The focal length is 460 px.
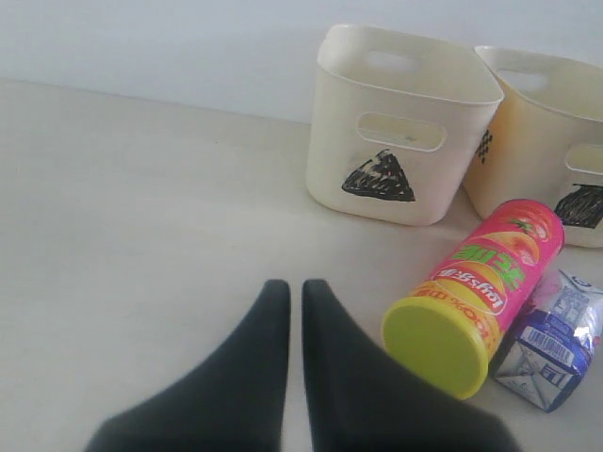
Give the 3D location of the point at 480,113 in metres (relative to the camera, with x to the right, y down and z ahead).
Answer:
(0.157, -0.079, 0.403)

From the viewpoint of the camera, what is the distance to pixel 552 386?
307mm

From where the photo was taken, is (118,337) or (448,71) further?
(448,71)

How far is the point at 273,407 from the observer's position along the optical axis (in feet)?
0.21

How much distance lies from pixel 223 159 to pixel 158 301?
0.23m

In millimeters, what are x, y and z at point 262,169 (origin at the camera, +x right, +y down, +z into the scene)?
(-44, -41, 541)

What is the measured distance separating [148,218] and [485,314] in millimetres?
297

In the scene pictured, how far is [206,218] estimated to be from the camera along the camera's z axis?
446mm

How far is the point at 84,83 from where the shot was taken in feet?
2.14

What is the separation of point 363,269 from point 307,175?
0.13m

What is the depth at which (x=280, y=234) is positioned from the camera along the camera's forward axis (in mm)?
444

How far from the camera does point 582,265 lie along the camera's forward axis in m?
0.48

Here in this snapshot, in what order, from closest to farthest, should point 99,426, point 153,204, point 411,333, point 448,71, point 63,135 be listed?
point 99,426, point 411,333, point 153,204, point 63,135, point 448,71

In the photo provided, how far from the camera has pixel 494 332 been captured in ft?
0.97

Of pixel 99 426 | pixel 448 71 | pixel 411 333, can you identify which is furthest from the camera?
pixel 448 71

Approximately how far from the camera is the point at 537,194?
1.507 ft

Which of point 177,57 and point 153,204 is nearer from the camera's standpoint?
point 153,204

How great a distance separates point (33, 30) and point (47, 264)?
402 millimetres

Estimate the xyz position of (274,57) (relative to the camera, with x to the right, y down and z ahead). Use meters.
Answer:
(-0.033, -0.198, 0.624)

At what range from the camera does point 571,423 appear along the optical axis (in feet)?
1.04

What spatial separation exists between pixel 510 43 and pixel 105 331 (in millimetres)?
582

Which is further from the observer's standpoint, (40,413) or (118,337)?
(118,337)

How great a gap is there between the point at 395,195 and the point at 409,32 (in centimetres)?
26.3
